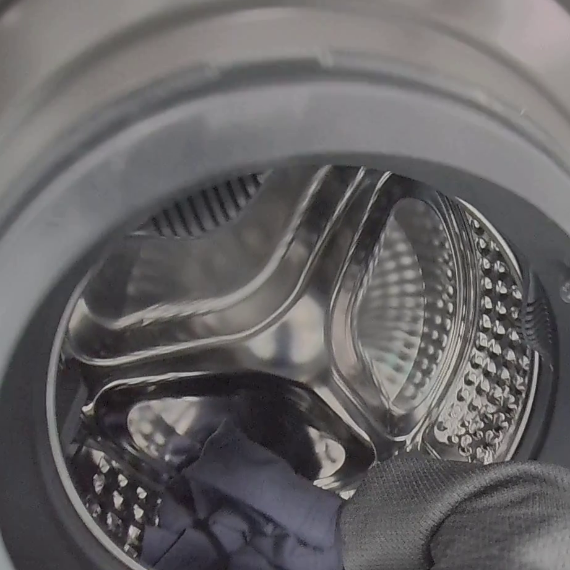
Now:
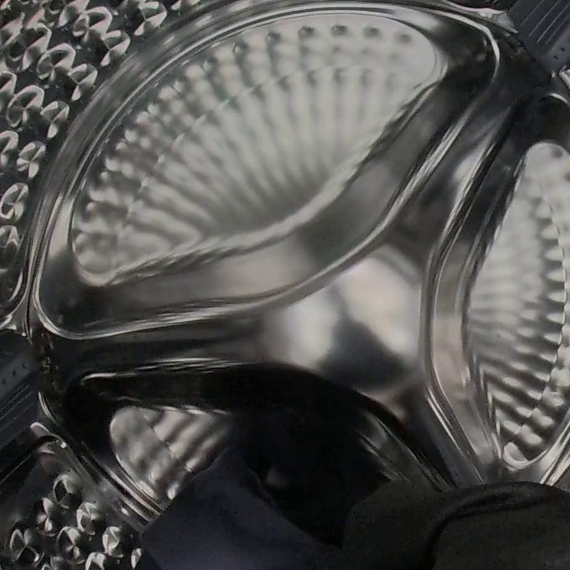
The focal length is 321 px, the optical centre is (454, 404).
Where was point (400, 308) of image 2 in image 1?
[315, 327]
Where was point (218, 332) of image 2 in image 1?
[211, 348]
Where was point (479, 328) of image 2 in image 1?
[366, 328]
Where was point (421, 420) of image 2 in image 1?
[331, 389]
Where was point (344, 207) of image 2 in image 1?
[279, 273]
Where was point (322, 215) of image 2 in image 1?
[266, 279]
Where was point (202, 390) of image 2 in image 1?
[201, 381]
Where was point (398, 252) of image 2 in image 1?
[314, 291]
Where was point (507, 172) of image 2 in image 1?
[377, 233]
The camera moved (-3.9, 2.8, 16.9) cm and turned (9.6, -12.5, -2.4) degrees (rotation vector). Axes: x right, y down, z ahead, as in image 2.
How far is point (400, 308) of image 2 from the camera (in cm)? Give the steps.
In image 1: (315, 327)
Lens distortion: too large to triangulate
Estimated depth ≈ 18.5 cm
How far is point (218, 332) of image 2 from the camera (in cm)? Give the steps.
In image 1: (211, 348)
Lens distortion: too large to triangulate
Estimated depth ≈ 16.2 cm
